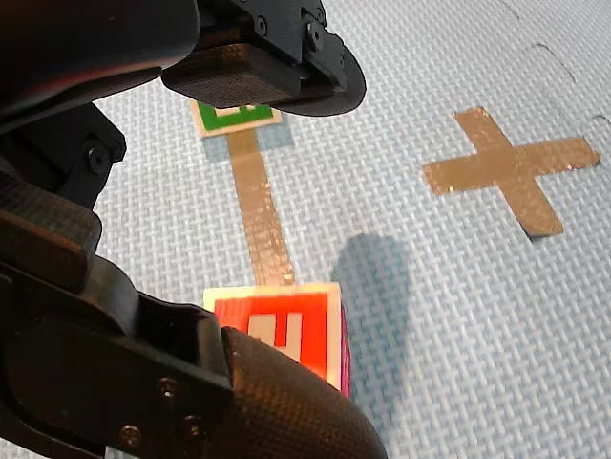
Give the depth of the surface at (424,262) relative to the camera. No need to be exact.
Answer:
0.20m
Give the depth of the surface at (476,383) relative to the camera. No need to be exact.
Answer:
0.17m
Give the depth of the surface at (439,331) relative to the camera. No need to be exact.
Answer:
0.18m
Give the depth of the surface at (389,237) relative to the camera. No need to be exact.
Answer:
0.21m
